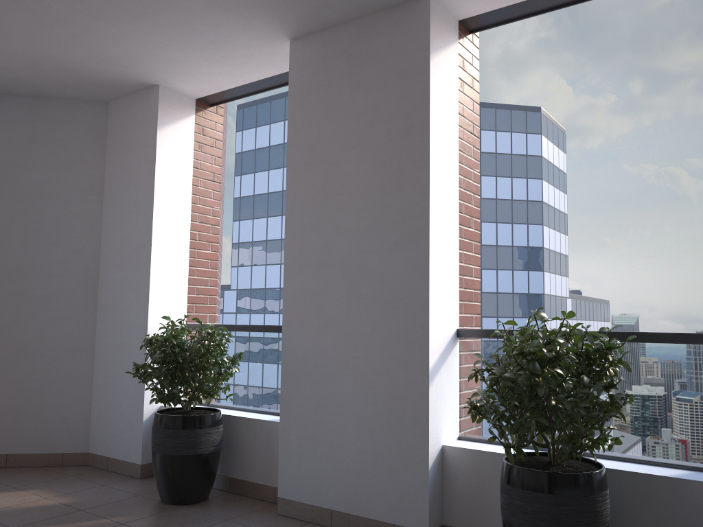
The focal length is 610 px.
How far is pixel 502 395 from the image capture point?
271 cm

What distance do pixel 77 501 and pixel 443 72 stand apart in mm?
3385

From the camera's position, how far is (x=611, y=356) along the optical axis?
250 cm

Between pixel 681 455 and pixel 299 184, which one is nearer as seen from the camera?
pixel 681 455

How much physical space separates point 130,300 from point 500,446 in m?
2.89

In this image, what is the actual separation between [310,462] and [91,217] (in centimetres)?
277

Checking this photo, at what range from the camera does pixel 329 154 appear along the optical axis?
141 inches

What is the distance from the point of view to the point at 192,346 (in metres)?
3.80

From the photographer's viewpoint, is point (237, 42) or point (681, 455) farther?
point (237, 42)

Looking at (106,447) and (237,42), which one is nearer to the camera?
(237,42)

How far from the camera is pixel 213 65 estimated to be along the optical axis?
13.9 feet

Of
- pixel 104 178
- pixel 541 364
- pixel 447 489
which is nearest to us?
pixel 541 364

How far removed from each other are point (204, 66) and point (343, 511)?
3.06 metres

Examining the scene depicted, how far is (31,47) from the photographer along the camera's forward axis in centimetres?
400

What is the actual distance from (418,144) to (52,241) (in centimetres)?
317

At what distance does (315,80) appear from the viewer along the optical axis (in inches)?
146

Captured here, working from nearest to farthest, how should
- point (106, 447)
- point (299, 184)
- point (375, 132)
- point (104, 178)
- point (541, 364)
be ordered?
point (541, 364) → point (375, 132) → point (299, 184) → point (106, 447) → point (104, 178)

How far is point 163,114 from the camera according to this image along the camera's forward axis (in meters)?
4.62

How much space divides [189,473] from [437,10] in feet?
10.0

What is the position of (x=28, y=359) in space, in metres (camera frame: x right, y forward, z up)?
(-2.49, 4.70, -0.74)

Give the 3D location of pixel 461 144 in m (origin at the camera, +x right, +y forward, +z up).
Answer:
(0.63, 3.53, 0.69)

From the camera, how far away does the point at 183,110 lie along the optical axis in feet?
15.7

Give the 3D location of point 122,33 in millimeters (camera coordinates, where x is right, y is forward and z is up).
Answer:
(-1429, 3800, 1433)
